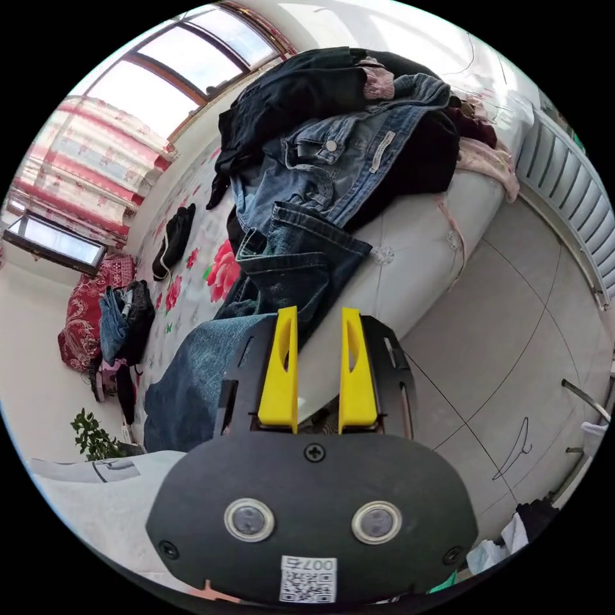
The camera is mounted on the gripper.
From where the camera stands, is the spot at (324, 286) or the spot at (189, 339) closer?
spot at (324, 286)
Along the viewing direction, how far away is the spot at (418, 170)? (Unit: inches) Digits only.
8.6
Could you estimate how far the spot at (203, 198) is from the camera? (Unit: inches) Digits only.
30.5
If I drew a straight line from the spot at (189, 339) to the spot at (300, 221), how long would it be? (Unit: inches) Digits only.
14.7
